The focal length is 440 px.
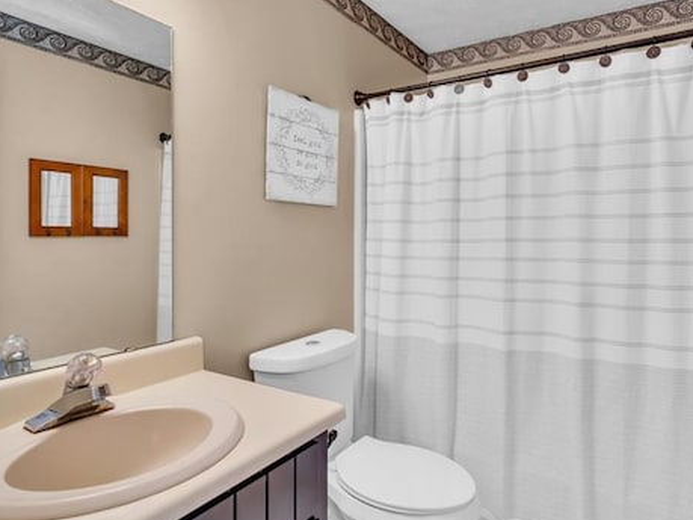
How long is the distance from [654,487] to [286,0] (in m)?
2.24

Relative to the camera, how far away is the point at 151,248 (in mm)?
1331

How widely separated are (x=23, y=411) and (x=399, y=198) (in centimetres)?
147

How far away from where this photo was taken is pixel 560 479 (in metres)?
1.64

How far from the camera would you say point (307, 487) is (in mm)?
1000

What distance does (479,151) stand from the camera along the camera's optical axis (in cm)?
177

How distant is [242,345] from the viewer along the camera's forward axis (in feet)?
5.22

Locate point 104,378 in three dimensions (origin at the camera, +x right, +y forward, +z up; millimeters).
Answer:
(-604, 1185, -296)

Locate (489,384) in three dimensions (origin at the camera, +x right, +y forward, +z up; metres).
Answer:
(0.59, 1.76, -0.50)

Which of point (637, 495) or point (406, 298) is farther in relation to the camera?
point (406, 298)

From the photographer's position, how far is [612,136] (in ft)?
4.83

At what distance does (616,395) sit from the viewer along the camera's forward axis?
1511 mm

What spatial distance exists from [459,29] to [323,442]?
86.6 inches

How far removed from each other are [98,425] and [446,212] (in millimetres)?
1390

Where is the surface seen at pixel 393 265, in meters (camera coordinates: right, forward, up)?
(0.22, 2.00, -0.02)

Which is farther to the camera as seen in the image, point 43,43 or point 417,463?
point 417,463

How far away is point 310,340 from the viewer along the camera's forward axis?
68.7 inches

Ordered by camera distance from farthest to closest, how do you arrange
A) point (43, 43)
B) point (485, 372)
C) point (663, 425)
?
point (485, 372), point (663, 425), point (43, 43)

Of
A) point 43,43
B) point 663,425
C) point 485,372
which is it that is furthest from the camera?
point 485,372

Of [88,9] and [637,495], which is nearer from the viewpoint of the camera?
[88,9]

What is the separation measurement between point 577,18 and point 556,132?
1.05 m

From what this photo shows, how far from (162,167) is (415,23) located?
5.37 ft

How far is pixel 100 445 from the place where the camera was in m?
1.03
